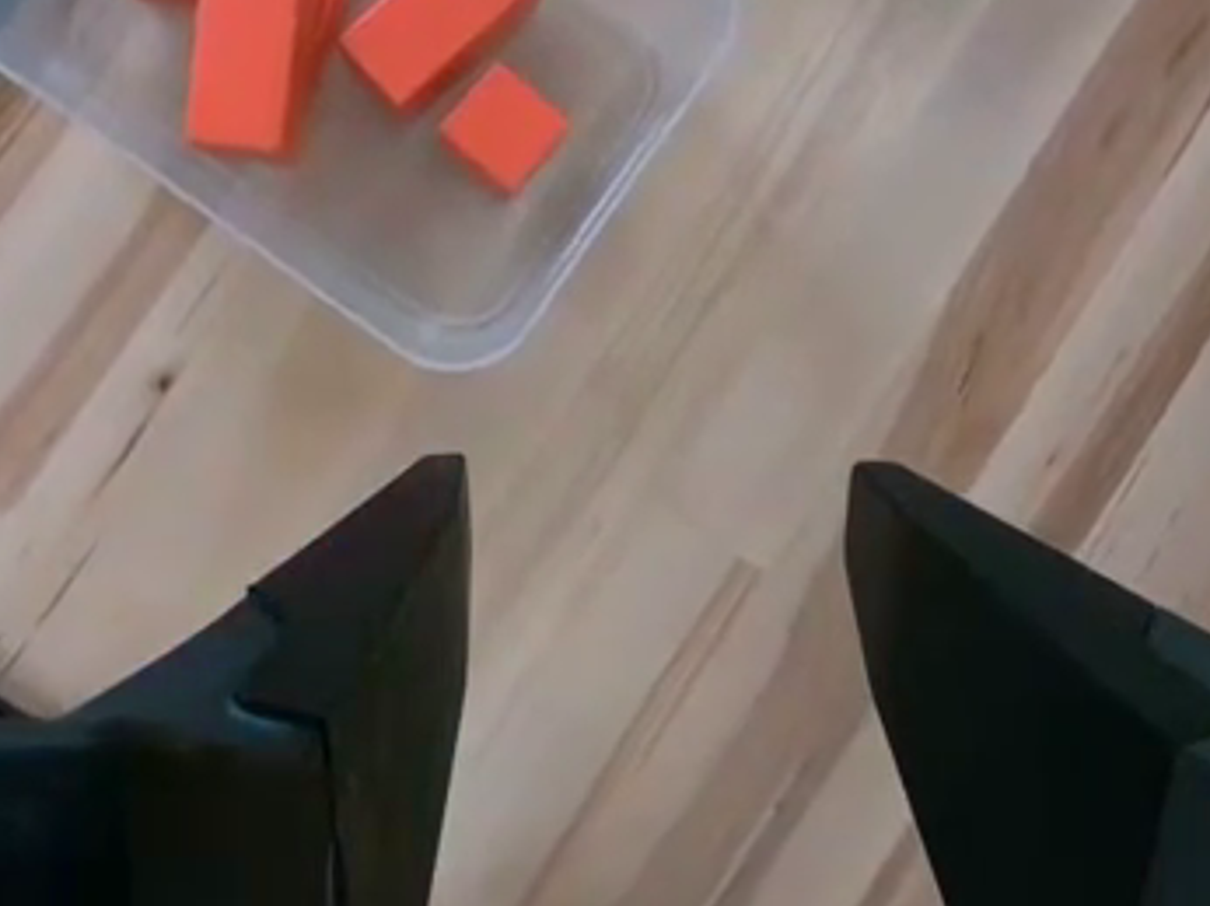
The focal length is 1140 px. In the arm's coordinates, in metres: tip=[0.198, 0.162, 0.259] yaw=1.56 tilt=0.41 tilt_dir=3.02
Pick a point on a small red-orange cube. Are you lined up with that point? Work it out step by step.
Small red-orange cube: pixel (498, 131)
Where the gripper would land: (584, 423)
Error right in the image ~ -0.028 m
Error up in the image ~ 0.093 m
Image right, in the arm's axes = (cos(yaw), sin(yaw)) = (cos(1.56), sin(1.56)) = (0.011, 1.000)
Image up, in the arm's axes = (-sin(yaw), cos(yaw)) = (-1.000, 0.011)
Move = error right * image right + error up * image up = -0.028 * (0.011, 1.000) + 0.093 * (-1.000, 0.011) = (-0.093, -0.027) m
Target = tip + move = (0.198, 0.162) + (-0.093, -0.027) = (0.105, 0.135) m
Length of the move = sqrt((-0.093)**2 + (-0.027)**2) = 0.097 m
Lined up (within 0.02 m)? 0.097 >= 0.02, so no
